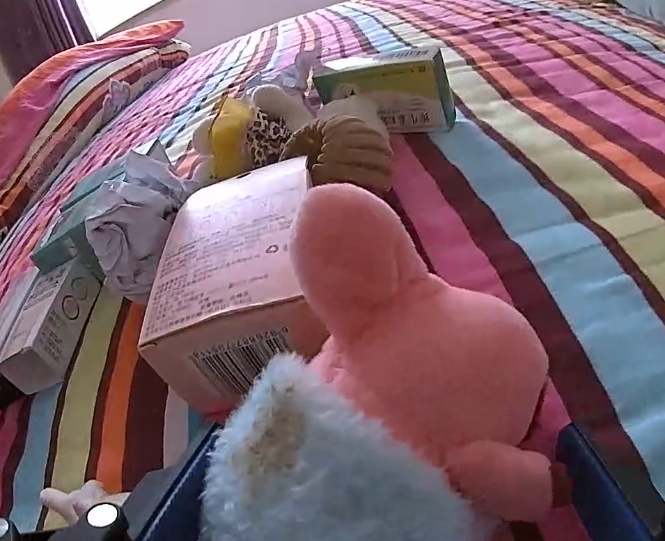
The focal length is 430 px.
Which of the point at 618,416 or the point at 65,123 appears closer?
the point at 618,416

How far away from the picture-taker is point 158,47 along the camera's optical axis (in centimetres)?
108.9

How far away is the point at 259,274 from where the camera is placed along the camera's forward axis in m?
0.128

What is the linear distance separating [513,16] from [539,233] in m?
0.494

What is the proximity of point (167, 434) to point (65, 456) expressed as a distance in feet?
0.226

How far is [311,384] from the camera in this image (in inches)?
3.13

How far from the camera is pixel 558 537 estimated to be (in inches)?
3.27

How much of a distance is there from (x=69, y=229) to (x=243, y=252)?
0.587 ft

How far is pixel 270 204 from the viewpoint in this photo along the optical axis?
15.8 centimetres

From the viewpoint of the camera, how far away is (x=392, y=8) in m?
0.751

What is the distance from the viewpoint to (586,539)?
79 millimetres

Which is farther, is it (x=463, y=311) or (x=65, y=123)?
(x=65, y=123)

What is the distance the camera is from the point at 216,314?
4.79 inches

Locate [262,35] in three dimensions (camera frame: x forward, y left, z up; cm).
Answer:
(97.9, 19.9, 60.1)

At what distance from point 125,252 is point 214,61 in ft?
2.791

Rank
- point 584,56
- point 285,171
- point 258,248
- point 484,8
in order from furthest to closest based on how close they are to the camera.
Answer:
1. point 484,8
2. point 584,56
3. point 285,171
4. point 258,248

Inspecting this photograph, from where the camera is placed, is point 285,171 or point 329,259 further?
point 285,171

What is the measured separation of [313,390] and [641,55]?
1.443 ft

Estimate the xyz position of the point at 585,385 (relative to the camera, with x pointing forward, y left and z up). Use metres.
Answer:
(0.111, -0.076, -0.034)

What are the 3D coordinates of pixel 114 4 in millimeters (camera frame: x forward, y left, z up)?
(2112, 1462, 1717)

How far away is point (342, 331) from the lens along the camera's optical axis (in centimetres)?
9.2

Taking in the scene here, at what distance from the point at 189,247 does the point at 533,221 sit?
0.462 ft

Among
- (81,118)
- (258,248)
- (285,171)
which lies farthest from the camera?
(81,118)
